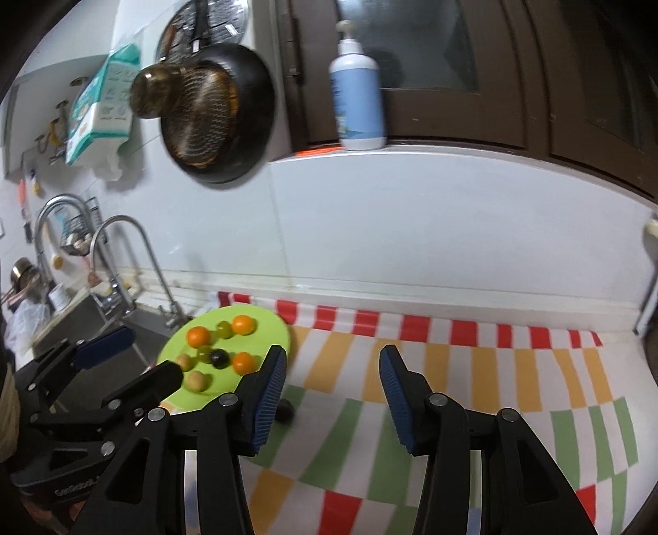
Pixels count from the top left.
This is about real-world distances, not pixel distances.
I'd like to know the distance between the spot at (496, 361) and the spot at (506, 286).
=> I get 109 mm.
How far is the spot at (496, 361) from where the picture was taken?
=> That's 284 mm.
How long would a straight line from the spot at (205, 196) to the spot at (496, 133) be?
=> approx 471 mm
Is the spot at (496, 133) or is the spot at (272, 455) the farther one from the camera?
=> The spot at (496, 133) is the farther one.
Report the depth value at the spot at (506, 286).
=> It's about 310 mm away.
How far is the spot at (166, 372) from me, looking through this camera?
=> It's 109 mm away.
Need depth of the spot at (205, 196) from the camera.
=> It's 378 mm away.
